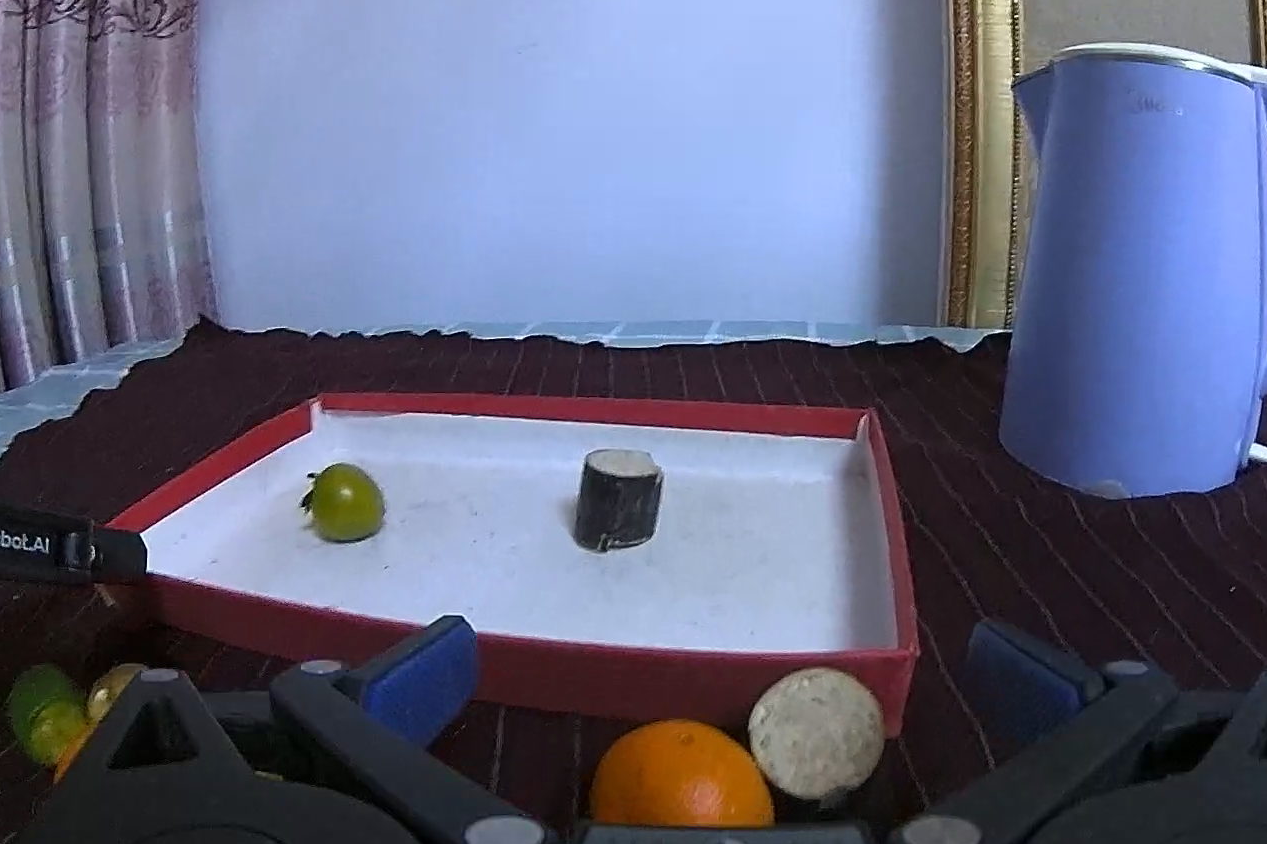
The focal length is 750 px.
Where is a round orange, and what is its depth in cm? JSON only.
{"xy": [668, 774], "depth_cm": 14.5}
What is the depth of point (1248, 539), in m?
0.283
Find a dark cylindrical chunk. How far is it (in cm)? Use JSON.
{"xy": [618, 498], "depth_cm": 28.8}
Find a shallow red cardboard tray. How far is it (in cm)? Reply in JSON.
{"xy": [640, 683], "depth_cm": 19.7}
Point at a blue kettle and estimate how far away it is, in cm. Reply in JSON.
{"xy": [1146, 358], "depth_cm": 31.9}
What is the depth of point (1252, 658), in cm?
21.1
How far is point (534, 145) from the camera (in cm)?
90.0
